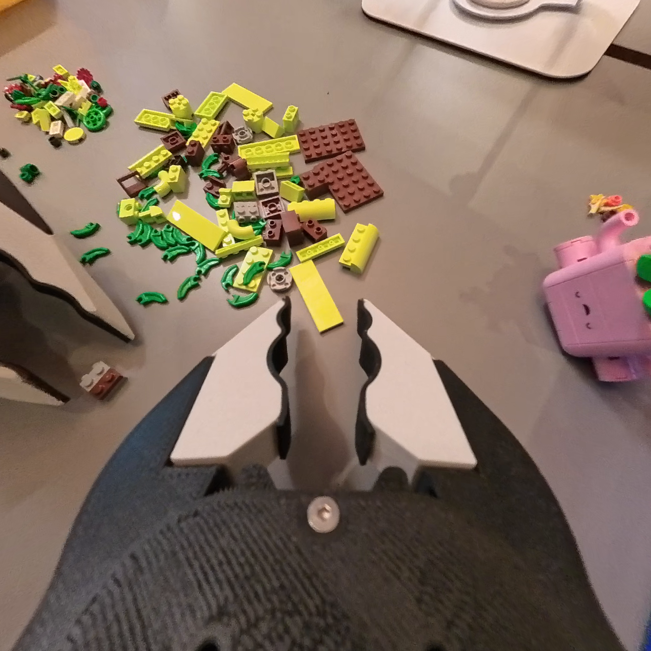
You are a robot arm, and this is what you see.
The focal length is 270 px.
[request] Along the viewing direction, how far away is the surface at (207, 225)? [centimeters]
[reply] About 18.7 cm.
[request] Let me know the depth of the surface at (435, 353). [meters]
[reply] 0.156 m, roughly.
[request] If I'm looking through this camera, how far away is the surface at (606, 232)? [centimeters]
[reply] About 12.9 cm.
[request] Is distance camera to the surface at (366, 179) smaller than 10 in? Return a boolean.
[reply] true
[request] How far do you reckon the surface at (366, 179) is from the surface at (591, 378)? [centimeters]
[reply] Around 18.3 cm.
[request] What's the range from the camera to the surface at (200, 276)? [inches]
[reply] It's roughly 7.1 in from the lens.
